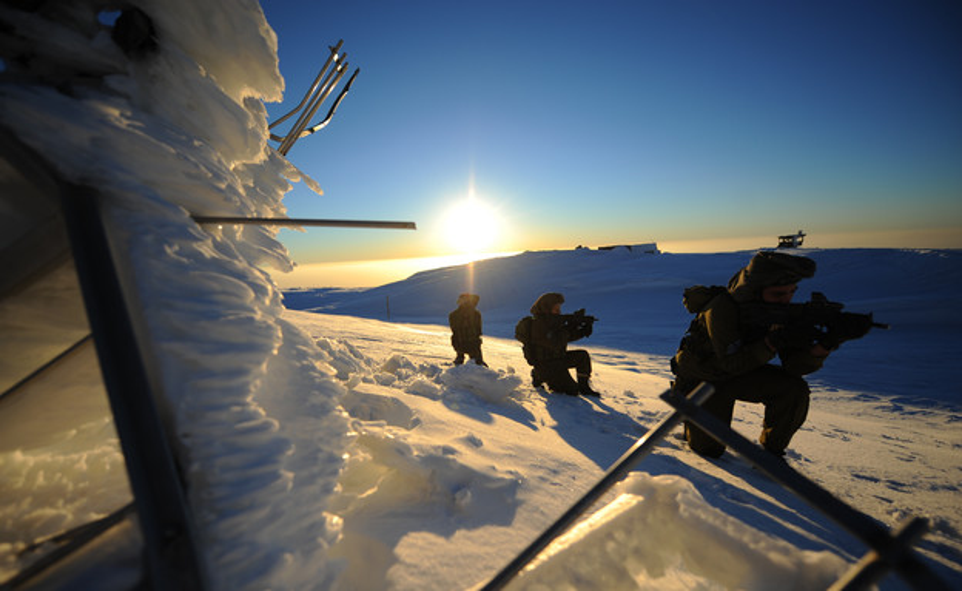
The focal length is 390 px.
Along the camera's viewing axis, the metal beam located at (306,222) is 1.35 meters out.
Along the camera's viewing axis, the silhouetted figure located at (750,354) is 2.16 meters out.
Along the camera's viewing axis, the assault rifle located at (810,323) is 2.08 meters out.
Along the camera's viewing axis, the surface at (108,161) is 1.06 meters out.
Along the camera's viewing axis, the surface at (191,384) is 1.00 meters out.
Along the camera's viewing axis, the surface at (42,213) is 1.13 meters out.
